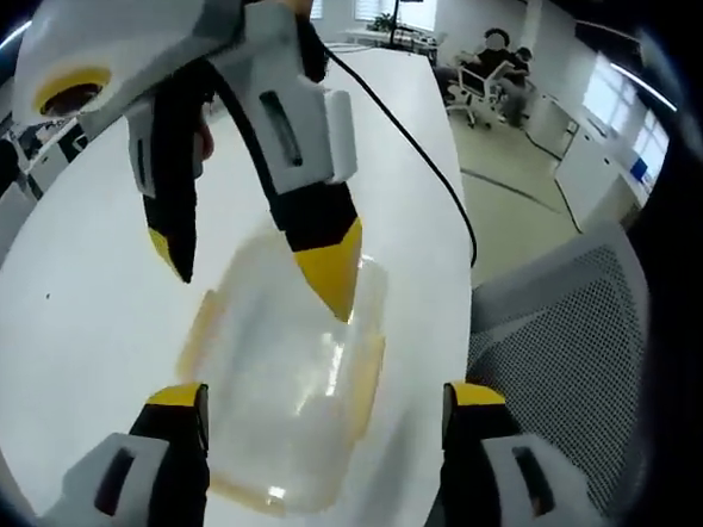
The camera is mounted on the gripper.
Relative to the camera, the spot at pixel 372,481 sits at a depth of 147 millimeters.
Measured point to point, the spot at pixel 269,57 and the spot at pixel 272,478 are 252 millimeters apart.
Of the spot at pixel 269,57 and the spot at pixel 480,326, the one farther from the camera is the spot at pixel 480,326.
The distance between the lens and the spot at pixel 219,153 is 357 millimeters.
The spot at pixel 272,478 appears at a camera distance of 140 millimeters.
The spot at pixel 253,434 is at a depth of 160 millimeters.
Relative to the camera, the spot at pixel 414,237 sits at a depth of 284 millimeters.
